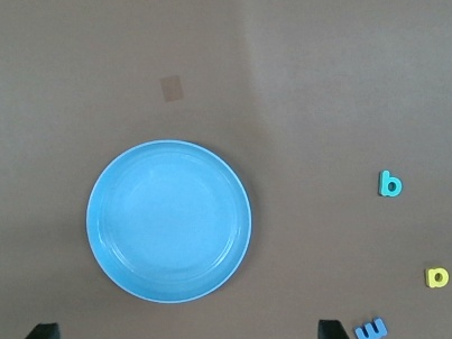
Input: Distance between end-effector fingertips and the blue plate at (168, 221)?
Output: Estimated at 0.379m.
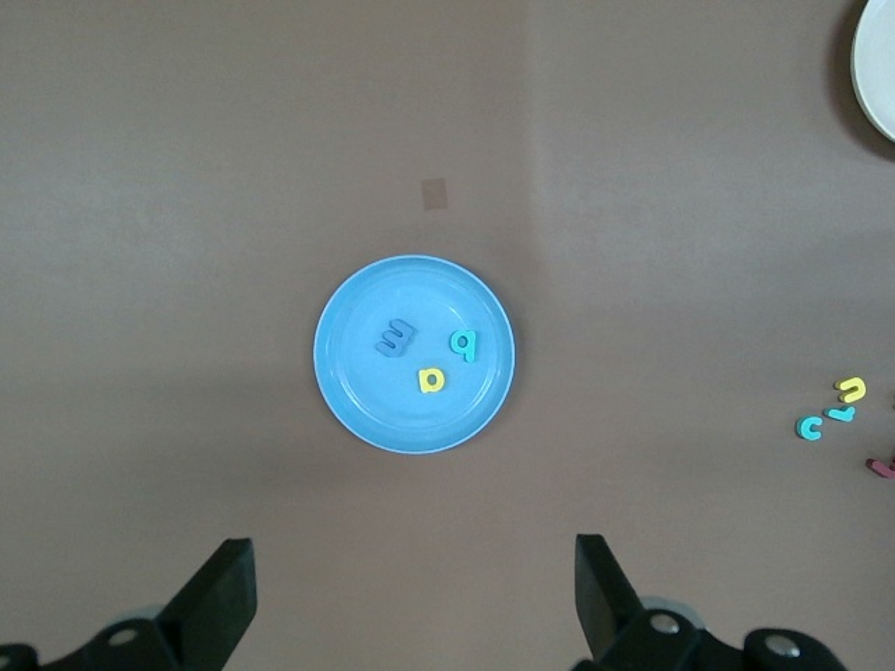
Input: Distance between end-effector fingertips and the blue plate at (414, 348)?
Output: Estimated at 0.392m.
